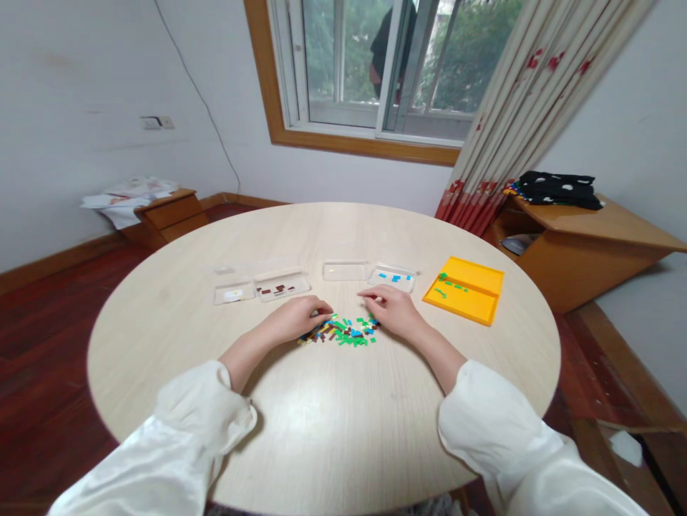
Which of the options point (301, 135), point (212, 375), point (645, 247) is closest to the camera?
point (212, 375)

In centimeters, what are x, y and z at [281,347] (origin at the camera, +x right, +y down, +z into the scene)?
(-9.1, 17.8, 34.8)

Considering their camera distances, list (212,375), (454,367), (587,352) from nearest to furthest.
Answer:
(212,375)
(454,367)
(587,352)

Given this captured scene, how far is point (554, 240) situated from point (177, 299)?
4.387ft

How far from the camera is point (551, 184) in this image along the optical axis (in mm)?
1149

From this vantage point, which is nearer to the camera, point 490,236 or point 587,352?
point 587,352

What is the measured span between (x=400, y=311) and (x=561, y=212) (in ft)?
4.353

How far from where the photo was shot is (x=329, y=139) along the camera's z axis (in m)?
1.630

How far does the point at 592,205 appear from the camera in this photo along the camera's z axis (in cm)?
111.0

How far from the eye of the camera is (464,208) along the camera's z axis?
1.588 m

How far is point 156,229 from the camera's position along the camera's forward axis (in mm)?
1472

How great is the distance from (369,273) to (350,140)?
1568 mm

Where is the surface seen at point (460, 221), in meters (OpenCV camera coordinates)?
(0.893, -0.366, 1.685)

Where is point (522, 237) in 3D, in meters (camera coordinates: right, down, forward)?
(1.122, -0.170, 1.349)

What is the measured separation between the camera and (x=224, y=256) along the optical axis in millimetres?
539

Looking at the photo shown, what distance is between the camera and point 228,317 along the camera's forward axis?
1.322 feet

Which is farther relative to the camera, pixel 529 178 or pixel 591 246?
pixel 529 178

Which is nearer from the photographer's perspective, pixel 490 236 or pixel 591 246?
pixel 591 246

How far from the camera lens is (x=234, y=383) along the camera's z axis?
0.260 m

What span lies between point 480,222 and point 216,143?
7.383 feet

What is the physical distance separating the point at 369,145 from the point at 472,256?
4.850 feet

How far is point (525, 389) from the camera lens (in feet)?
0.967

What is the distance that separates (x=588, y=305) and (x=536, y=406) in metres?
1.563
